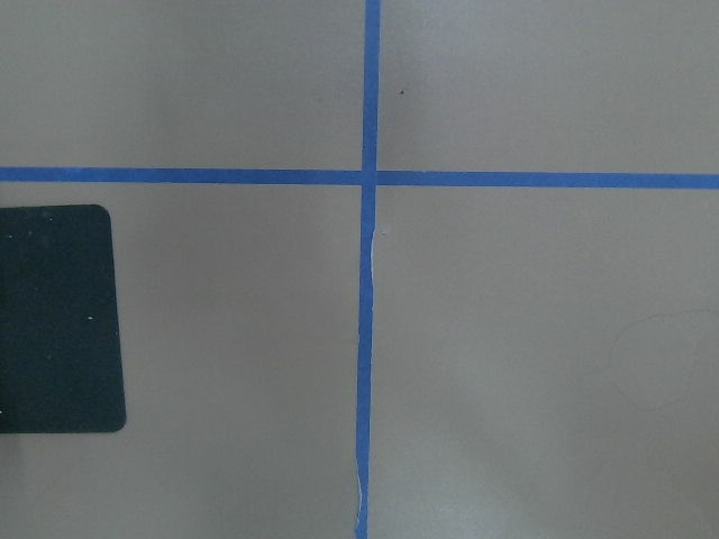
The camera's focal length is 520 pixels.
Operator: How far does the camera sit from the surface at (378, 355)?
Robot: 37.1 cm
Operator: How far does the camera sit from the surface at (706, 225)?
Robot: 35.8 cm
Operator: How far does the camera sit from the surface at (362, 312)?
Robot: 36.7 cm
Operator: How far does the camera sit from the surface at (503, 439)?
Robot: 37.8 cm
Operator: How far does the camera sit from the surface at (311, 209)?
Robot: 35.9 cm
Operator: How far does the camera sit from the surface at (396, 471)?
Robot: 38.2 cm
